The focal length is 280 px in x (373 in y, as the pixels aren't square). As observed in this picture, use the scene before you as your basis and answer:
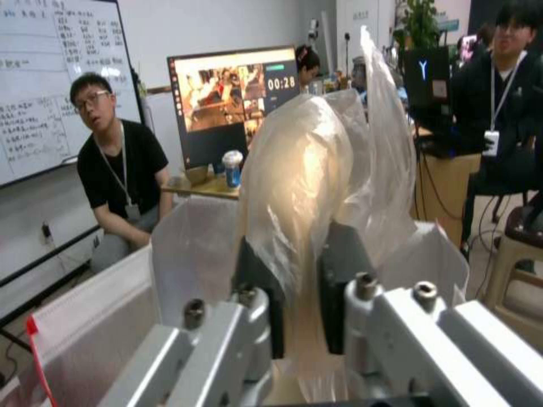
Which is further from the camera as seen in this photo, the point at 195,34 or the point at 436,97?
the point at 195,34

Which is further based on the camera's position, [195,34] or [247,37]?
[247,37]

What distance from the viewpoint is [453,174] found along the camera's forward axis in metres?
1.209

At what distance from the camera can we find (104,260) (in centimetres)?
143.9

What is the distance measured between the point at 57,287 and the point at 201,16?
2.702 metres

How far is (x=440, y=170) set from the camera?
1.220 metres

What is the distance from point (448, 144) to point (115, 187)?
174.5 cm

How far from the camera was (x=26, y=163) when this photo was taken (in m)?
1.834

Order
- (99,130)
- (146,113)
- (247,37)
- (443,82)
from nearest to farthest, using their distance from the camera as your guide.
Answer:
(443,82) → (99,130) → (146,113) → (247,37)

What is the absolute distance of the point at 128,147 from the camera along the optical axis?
1.580 meters

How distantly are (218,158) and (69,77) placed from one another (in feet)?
5.365

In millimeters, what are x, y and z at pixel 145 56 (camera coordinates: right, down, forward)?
(-1284, -1160, 2759)

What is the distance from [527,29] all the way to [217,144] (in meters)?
1.728

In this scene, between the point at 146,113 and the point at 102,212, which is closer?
the point at 102,212

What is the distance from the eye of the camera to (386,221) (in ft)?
0.487

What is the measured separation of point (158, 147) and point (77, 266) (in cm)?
134.3

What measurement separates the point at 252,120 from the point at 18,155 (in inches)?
65.86

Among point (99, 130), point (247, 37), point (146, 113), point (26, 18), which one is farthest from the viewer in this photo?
point (247, 37)

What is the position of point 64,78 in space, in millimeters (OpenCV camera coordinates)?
(-1565, -735, 2032)

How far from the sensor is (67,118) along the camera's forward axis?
2.048m

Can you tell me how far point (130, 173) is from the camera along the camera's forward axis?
1.600 metres

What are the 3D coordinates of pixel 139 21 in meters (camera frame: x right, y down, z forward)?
(-1.310, -1.390, 2.686)

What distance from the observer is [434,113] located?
1.191 meters
